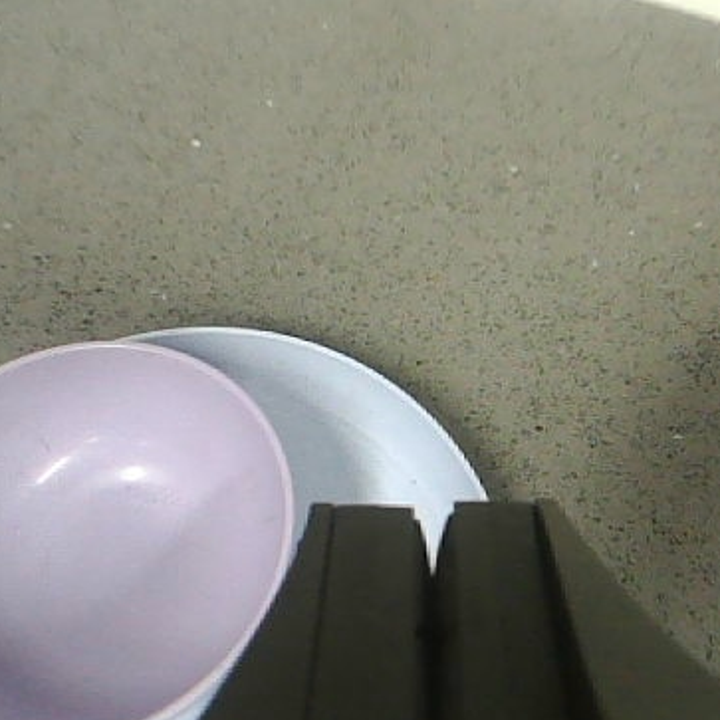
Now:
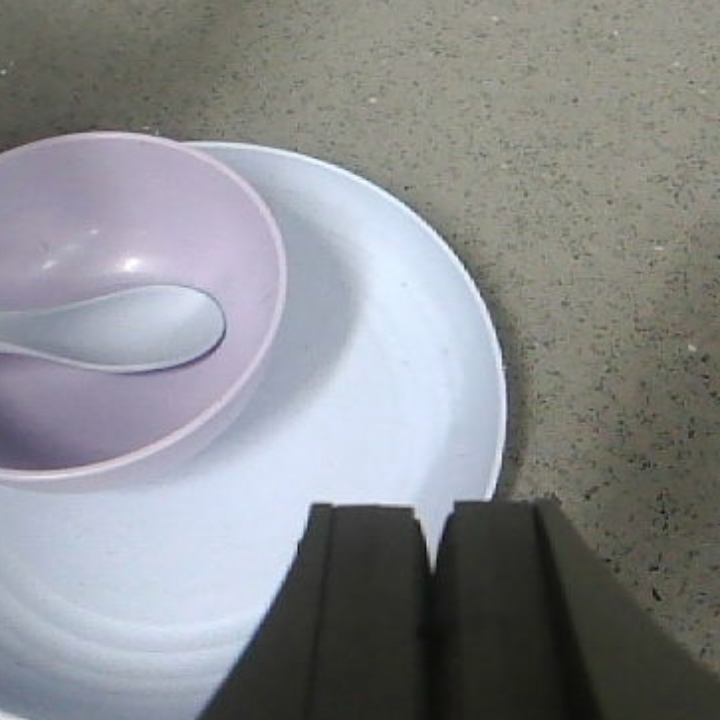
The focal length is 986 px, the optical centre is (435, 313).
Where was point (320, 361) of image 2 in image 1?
hidden
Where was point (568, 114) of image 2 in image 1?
[586, 280]
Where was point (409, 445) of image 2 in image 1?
hidden
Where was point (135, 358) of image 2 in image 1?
[135, 573]
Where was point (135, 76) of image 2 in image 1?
[144, 233]
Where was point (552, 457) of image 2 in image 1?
hidden
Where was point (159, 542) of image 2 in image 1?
out of view
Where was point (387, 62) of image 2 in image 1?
[402, 218]
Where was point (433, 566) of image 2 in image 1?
on the gripper
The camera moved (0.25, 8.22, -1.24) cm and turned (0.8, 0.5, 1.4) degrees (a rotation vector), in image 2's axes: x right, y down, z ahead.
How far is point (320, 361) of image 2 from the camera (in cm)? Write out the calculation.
In image 1: hidden, so can't triangulate
Depth by eye: about 37.1 cm
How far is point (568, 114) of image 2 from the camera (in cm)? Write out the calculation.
In image 1: (586, 280)
Lens distortion: small
Without the rotation = (586, 280) rotated by (-0.8, -0.5, -1.4) degrees = (576, 290)
Parallax in y = 290 - 114 = 176 px
Pixels from centre = 290 - 313 = -23 px
Depth = (focal length * move down - pixels from centre * move ahead) / parallax = (986 * 8.22 - (-23) * (-1.24)) / 176 = (8104.92 - 28.52) / 176 = 8076.4 / 176 = 45.9 cm
